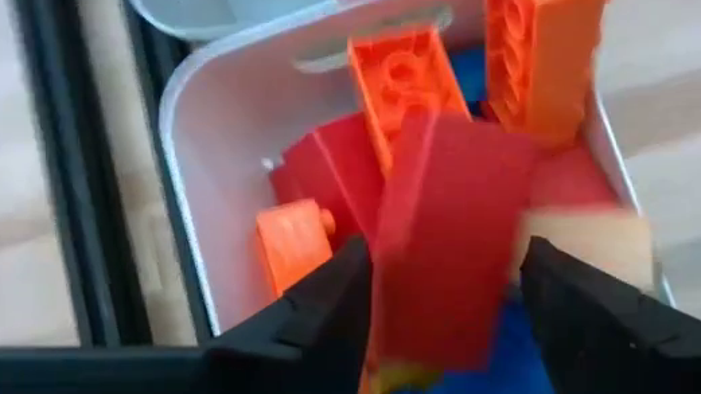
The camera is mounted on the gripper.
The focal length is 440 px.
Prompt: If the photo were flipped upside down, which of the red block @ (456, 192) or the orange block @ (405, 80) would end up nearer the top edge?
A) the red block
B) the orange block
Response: A

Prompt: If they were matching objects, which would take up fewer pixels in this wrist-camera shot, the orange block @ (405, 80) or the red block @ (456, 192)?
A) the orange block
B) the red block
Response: A

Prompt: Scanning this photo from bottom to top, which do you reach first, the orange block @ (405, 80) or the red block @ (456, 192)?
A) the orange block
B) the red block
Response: B

